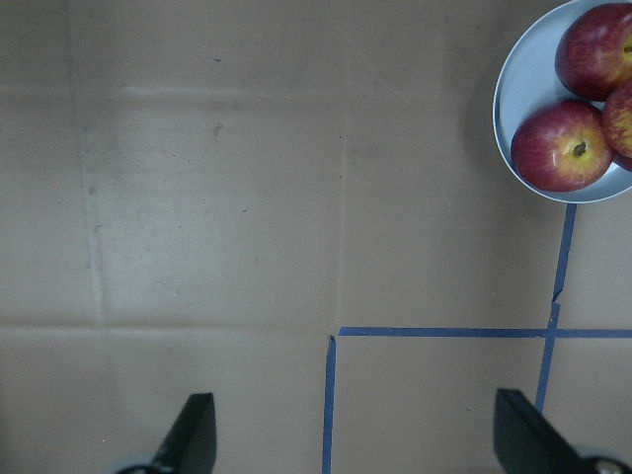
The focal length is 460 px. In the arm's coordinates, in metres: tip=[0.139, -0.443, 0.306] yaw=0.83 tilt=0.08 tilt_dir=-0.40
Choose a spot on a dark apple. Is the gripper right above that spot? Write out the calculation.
Dark apple: at (563, 152)
Spot straight below the gripper: (324, 242)
Error right in the image ~ 0.197 m
Error up in the image ~ 0.084 m
Image right, in the arm's axes = (cos(yaw), sin(yaw)) = (cos(0.83), sin(0.83)) = (0.675, 0.738)
Image up, in the arm's axes = (-sin(yaw), cos(yaw)) = (-0.738, 0.675)
Move = error right * image right + error up * image up = 0.197 * (0.675, 0.738) + 0.084 * (-0.738, 0.675) = (0.071, 0.202) m
Target = tip + move = (0.139, -0.443) + (0.071, 0.202) = (0.210, -0.241) m
Length of the move = sqrt(0.071**2 + 0.202**2) = 0.214 m
Lined up (within 0.02 m)? 0.214 >= 0.02, so no
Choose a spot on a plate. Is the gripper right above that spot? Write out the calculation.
Plate: at (527, 86)
Spot straight below the gripper: (324, 242)
Error right in the image ~ 0.190 m
Error up in the image ~ 0.144 m
Image right, in the arm's axes = (cos(yaw), sin(yaw)) = (cos(0.83), sin(0.83)) = (0.675, 0.738)
Image up, in the arm's axes = (-sin(yaw), cos(yaw)) = (-0.738, 0.675)
Move = error right * image right + error up * image up = 0.190 * (0.675, 0.738) + 0.144 * (-0.738, 0.675) = (0.022, 0.237) m
Target = tip + move = (0.139, -0.443) + (0.022, 0.237) = (0.161, -0.206) m
Length of the move = sqrt(0.022**2 + 0.237**2) = 0.238 m
Lined up (within 0.02 m)? 0.238 >= 0.02, so no
